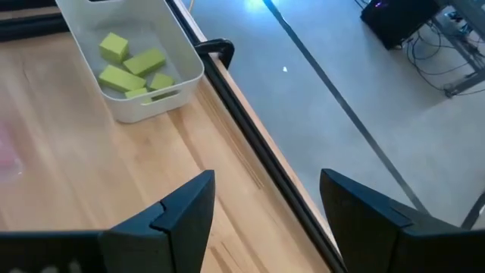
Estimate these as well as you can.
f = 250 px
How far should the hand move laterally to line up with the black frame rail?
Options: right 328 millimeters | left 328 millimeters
left 328 millimeters
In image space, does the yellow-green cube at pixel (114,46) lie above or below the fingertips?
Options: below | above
above
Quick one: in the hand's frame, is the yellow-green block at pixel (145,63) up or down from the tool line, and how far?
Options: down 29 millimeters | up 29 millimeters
up 29 millimeters
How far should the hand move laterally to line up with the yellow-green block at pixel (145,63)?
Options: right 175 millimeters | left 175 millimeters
left 175 millimeters
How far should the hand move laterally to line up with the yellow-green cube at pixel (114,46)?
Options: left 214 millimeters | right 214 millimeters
left 214 millimeters
